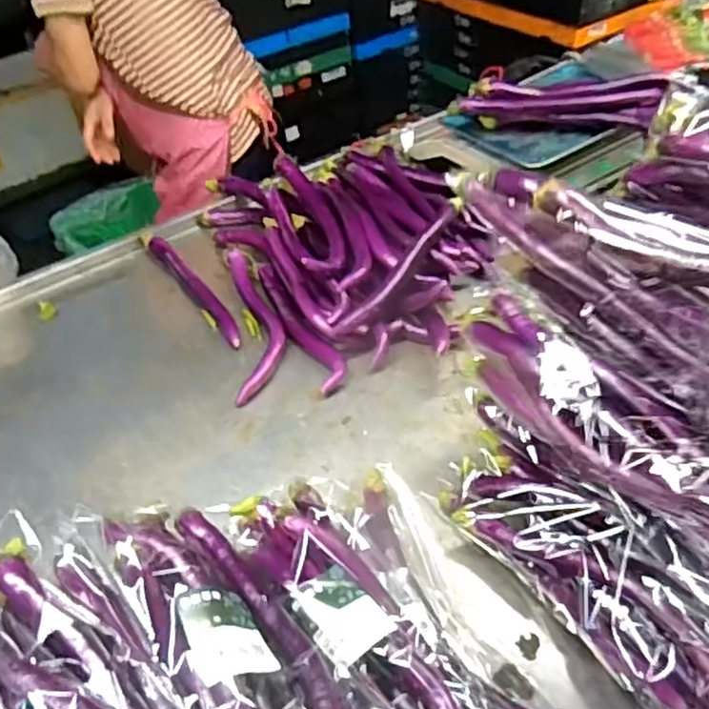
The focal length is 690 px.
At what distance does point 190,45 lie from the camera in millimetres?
1400

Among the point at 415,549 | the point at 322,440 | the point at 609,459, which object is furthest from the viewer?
the point at 322,440

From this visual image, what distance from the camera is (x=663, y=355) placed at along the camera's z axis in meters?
0.550

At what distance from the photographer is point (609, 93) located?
45.05 inches

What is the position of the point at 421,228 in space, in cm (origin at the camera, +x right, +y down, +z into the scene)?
(9.8, -17.2, 103.6)

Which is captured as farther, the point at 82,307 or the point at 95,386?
the point at 82,307

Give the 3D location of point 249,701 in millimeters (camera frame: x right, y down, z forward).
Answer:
(-71, 234, 433)

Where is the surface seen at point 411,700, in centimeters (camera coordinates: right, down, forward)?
(4.3, 26.4, 48.7)

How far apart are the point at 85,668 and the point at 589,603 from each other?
41.3 cm

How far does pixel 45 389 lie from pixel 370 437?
0.472 metres

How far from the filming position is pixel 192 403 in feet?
2.956

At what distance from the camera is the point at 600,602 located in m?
0.568

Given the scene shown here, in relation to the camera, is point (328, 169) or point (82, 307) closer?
point (82, 307)

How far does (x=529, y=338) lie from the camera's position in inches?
25.81

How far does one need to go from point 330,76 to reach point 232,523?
1.667 meters

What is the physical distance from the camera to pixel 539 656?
0.626m

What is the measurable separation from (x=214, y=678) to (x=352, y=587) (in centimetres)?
14.7

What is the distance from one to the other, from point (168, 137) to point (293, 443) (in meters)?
0.845

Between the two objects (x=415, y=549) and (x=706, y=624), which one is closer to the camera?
(x=706, y=624)

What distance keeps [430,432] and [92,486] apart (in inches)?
15.95

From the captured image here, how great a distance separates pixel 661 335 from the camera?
21.42 inches

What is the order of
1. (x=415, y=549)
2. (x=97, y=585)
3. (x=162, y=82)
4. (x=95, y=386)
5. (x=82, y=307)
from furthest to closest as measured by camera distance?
(x=162, y=82)
(x=82, y=307)
(x=95, y=386)
(x=415, y=549)
(x=97, y=585)

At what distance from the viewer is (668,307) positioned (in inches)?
20.67
